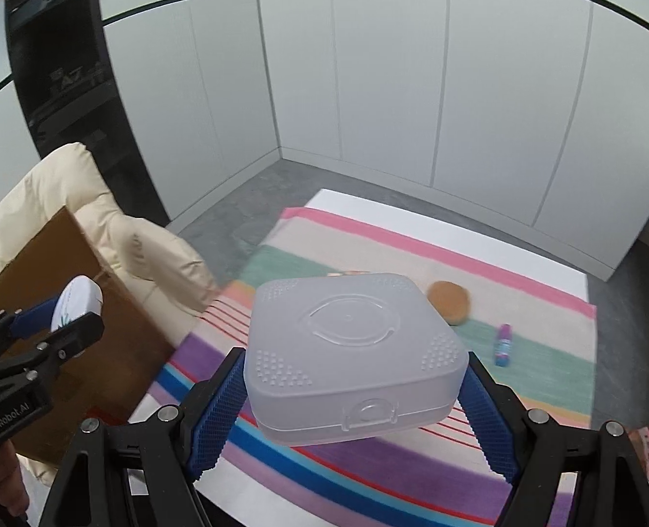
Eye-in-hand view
Input: please estimate depth for the wide case near (353, 350)
Answer in millimeters.
Output: The wide case near (353, 350) appears at a camera distance of 101 millimetres.
Input: Estimate depth: the cloth near (533, 335). Answer in millimeters.
Output: In camera coordinates, the cloth near (533, 335) has a depth of 332 millimetres.
Input: Work out how far the surface at (575, 120) is from the camera's viewpoint. Answer in millimeters.
Output: In this image, the depth of the surface at (575, 120) is roughly 628 millimetres.
Input: Find out if the surface at (268, 376) is farther than 60 millimetres from the camera
Output: yes
Input: does the camera sit more than 140 millimetres from the surface at (350, 390)
Output: no
Input: Find the distance between the surface at (297, 21) and the camera. Answer in millimeters.
Output: The z-distance from the camera to the surface at (297, 21) is 999 millimetres.
